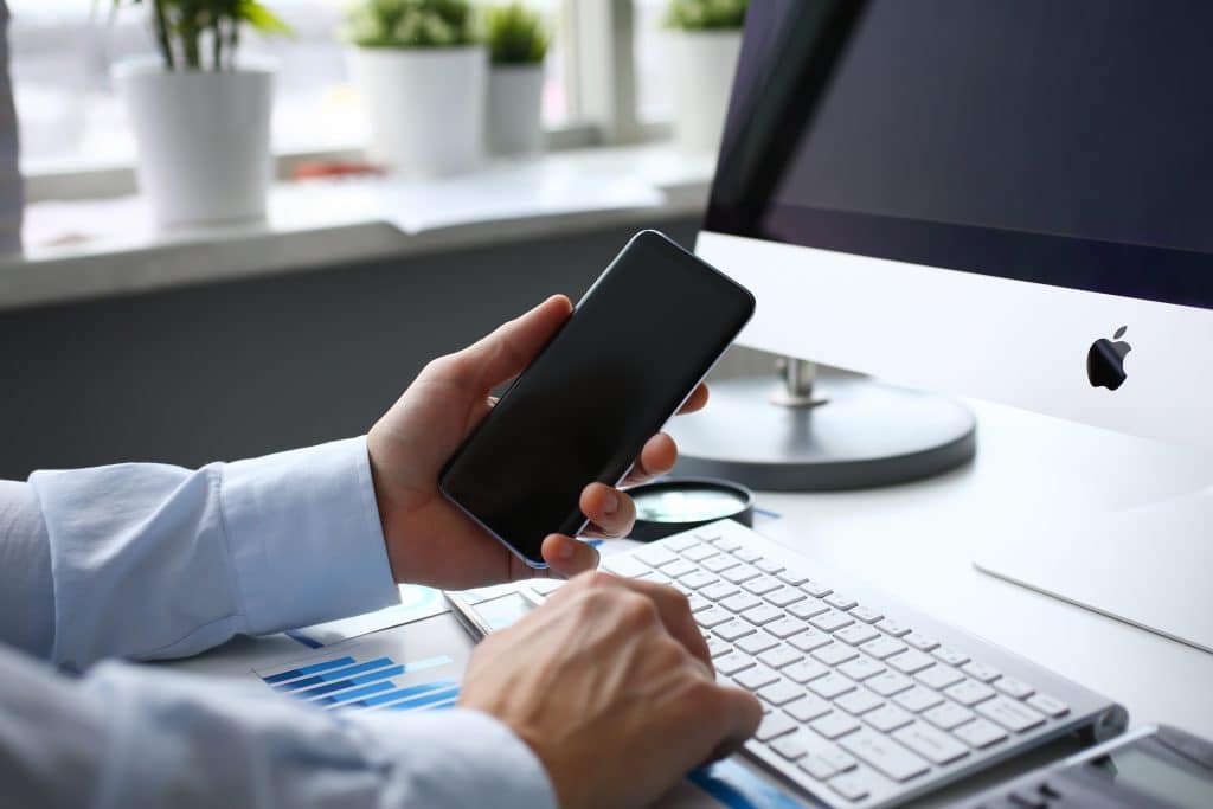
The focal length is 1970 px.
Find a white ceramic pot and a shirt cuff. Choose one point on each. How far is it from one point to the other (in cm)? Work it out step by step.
White ceramic pot: at (200, 141), depth ≈ 168.0 cm
Shirt cuff: at (306, 537), depth ≈ 104.4 cm
Offset across the image ≈ 34.9 cm
Depth offset = 168.0 − 104.4 = 63.6 cm
Distance = √(offset across the image² + depth offset²) = √(34.9² + 63.6²) = 72.5 cm
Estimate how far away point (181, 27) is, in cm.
164.6
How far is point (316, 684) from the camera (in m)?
0.966
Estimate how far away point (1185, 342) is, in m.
0.964
